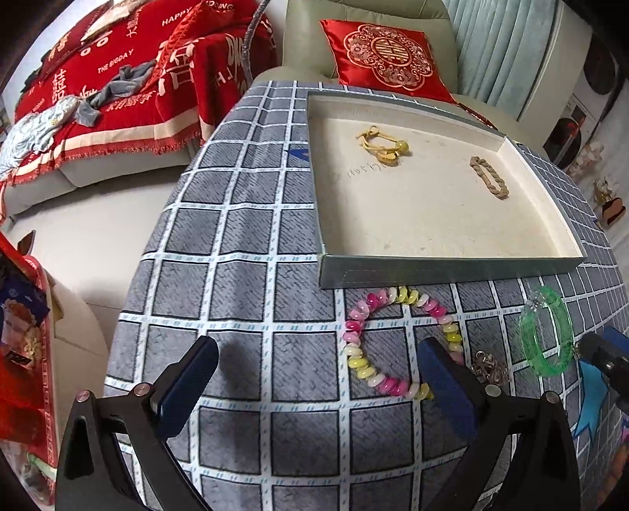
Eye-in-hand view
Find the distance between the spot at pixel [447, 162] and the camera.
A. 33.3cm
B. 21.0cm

B. 21.0cm

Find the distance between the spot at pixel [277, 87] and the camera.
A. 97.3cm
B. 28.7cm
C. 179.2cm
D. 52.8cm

B. 28.7cm

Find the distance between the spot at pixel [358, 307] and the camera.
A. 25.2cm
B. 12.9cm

B. 12.9cm

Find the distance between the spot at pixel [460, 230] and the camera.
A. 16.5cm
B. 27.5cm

A. 16.5cm

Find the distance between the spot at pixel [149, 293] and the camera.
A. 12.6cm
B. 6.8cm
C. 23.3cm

A. 12.6cm

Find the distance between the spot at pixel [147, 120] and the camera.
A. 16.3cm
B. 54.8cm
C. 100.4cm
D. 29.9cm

B. 54.8cm

